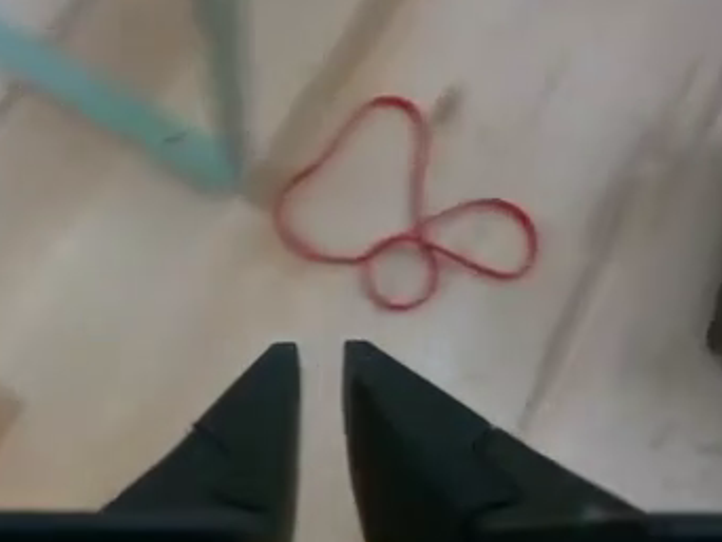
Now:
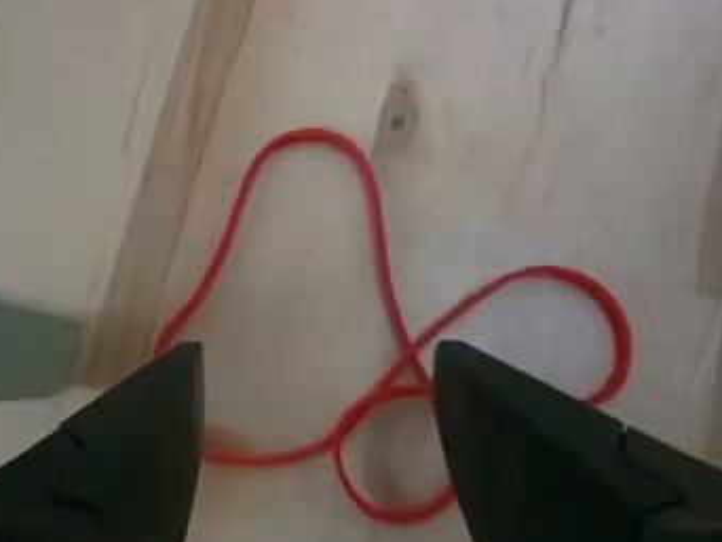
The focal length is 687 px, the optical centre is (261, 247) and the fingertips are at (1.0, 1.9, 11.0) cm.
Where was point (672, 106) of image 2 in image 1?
[593, 145]
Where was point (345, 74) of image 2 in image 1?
[424, 75]
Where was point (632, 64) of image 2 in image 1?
[579, 118]
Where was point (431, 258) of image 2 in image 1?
[443, 182]
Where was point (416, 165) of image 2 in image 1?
[449, 134]
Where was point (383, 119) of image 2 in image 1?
[437, 105]
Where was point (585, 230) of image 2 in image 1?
[530, 191]
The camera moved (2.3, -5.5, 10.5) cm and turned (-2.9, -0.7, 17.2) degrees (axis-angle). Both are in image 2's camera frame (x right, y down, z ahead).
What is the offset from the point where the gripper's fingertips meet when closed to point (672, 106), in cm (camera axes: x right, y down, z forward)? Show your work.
In image 1: (593, 145)
Lens distortion: small
Corrected for the turn = (593, 145) rotated by (2.9, 0.7, -17.2) degrees = (556, 12)
Shift in x = 556 - 672 = -116 px
Pixels from centre = 556 - 261 = 295 px
Depth = (focal length * move right - pixels from centre * move ahead) / shift = (687 * 2.3 - 295 * 10.5) / (-116) = (1580.1 - 3097.5) / (-116) = -1517.4 / (-116) = 13.1 cm
Right of the camera = (x - centre x) * depth / focal length = (672 - 261) * 13.1 / 687 = 7.8 cm
Down from the camera = (y - centre y) * depth / focal length = (106 - 247) * 13.1 / 687 = -2.7 cm
From the fingertips = (right, down, depth) - fingertips = (7.8, -2.7, 13.1) - (1.0, 1.9, 11.0) = (6.8, -4.6, 2.1) cm
Would closing now pinch that exact spot? no
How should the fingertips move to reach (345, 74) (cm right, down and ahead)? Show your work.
In image 1: (424, 75)
Lens distortion: small
Corrected for the turn = (424, 75) rotated by (2.9, 0.7, -17.2) degrees = (371, -5)
Shift in y = -5 - 74 = -79 px
Pixels from centre = -5 - 247 = -252 px
Depth = (focal length * move down - pixels from centre * move ahead) / shift = (687 * (-5.5) - (-252) * 10.5) / (-79) = (-3778.5 - (-2646)) / (-79) = -1132.5 / (-79) = 14.3 cm
Right of the camera = (x - centre x) * depth / focal length = (345 - 261) * 14.3 / 687 = 1.7 cm
Down from the camera = (y - centre y) * depth / focal length = (74 - 247) * 14.3 / 687 = -3.6 cm
From the fingertips = (right, down, depth) - fingertips = (1.7, -3.6, 14.3) - (1.0, 1.9, 11.0) = (0.7, -5.5, 3.3) cm
Would closing now pinch that exact spot? no
